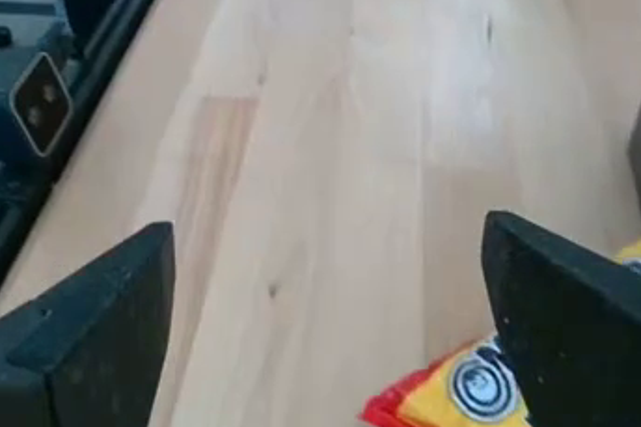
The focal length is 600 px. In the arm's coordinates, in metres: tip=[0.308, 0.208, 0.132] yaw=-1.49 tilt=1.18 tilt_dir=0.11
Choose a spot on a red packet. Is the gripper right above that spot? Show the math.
Red packet: pixel (498, 399)
Going straight down, the gripper lands: below the picture
Gap right in the picture ≈ 0.058 m
Gap up in the picture ≈ 0.021 m
Picture right, in the arm's axes = (cos(yaw), sin(yaw)) = (cos(-1.49), sin(-1.49)) = (0.081, -0.997)
Picture up, in the arm's axes = (-sin(yaw), cos(yaw)) = (0.997, 0.081)
Move = gap right × picture right + gap up × picture up = 0.058 × (0.081, -0.997) + 0.021 × (0.997, 0.081) = (0.026, -0.056) m
Target = tip + move = (0.308, 0.208) + (0.026, -0.056) = (0.334, 0.152) m
Length of the move = √(0.026² + (-0.056)²) = 0.062 m
Lined up (within 0.02 m)? 0.062 ≥ 0.02, so no
